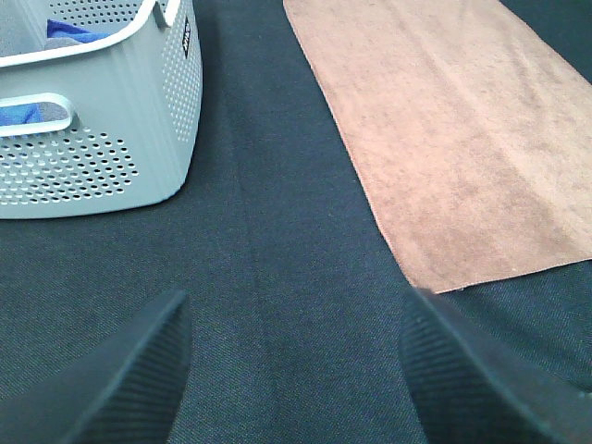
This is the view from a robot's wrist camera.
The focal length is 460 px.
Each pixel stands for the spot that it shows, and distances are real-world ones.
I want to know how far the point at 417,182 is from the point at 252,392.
26.5 cm
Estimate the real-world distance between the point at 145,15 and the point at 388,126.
29.6 cm
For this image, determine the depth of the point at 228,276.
41.5 cm
